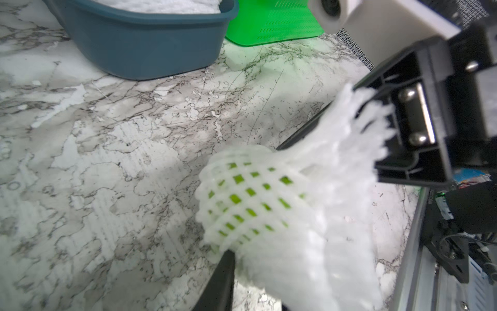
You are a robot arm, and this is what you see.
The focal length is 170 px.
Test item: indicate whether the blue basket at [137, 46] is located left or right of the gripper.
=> left
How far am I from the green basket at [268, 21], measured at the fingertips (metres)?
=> 0.271
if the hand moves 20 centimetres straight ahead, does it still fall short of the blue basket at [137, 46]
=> No.
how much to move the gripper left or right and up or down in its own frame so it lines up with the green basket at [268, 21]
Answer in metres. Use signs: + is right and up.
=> (0.020, 0.138)
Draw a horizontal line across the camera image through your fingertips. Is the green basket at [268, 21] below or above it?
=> Above.
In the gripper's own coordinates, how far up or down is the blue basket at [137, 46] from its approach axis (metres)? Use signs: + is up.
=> 0.100
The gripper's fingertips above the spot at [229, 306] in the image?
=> Yes.
